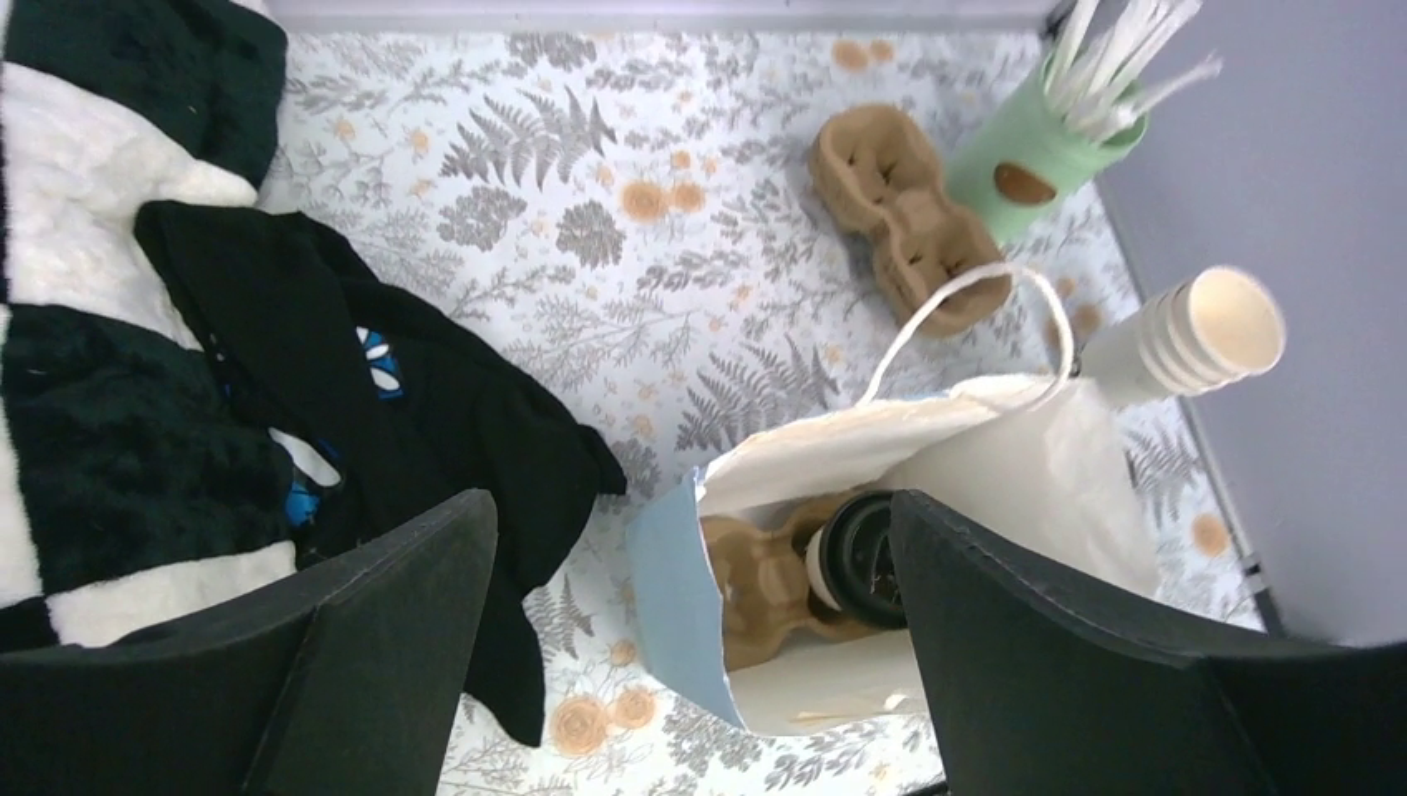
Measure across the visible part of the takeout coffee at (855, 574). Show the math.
True size ~ 7.4 cm
Endpoints: (849, 502), (860, 621)
Size in the image = sqrt((860 - 849)**2 + (621 - 502)**2) = 120 px
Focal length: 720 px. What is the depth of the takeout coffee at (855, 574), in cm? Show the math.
Distance = focal length * true size / size in the image = 720 * 7.4 / 120 = 44.4 cm
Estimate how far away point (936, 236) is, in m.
0.639
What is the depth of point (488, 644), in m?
0.481
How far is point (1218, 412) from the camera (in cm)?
74.5
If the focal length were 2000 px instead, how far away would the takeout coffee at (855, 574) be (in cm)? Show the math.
Distance = focal length * true size / size in the image = 2000 * 7.4 / 120 = 123.3 cm
